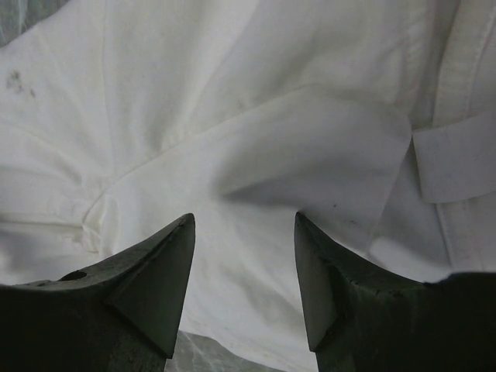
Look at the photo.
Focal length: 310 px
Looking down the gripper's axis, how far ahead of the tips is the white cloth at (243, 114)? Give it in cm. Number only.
3.5
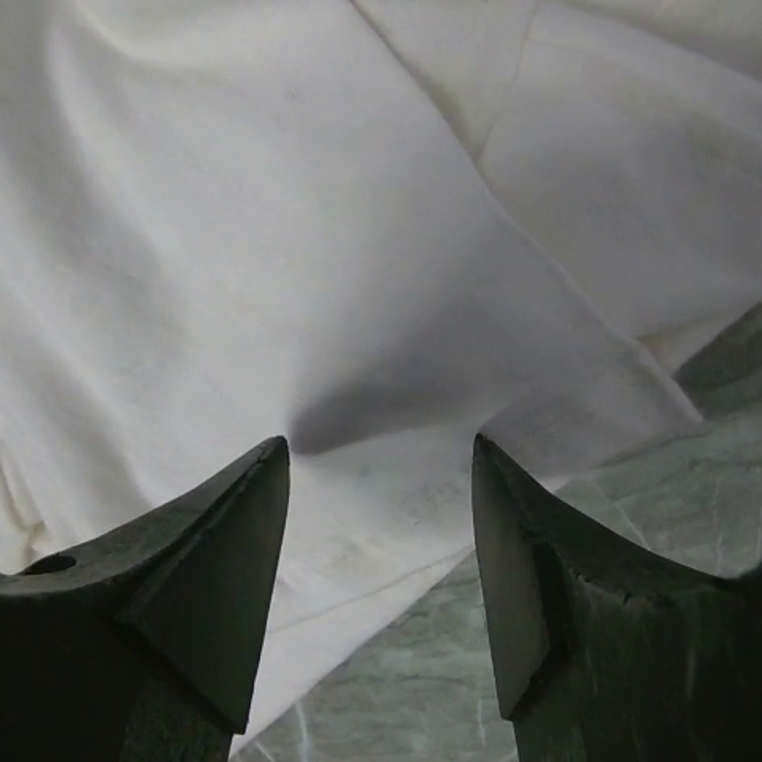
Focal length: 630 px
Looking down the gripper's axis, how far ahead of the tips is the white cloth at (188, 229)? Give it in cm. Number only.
4.1
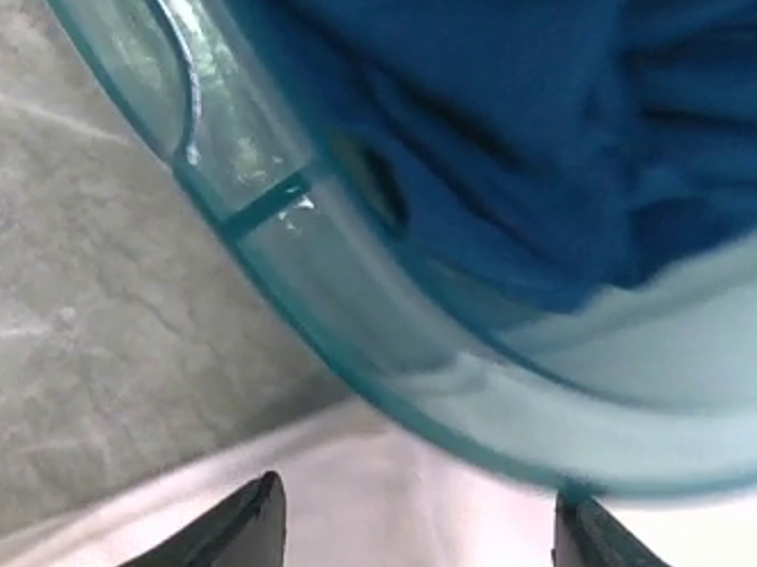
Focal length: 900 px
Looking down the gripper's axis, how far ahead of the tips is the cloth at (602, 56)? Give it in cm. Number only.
5.8
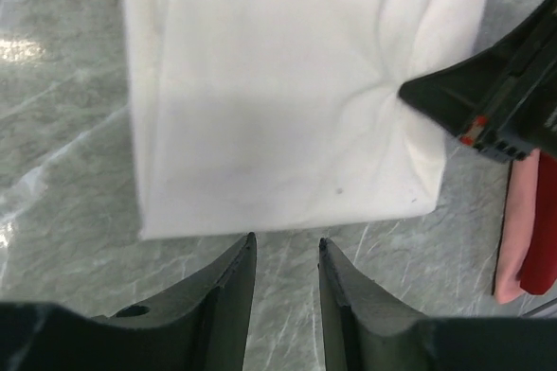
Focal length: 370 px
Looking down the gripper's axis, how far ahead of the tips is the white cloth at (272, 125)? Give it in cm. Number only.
11.9
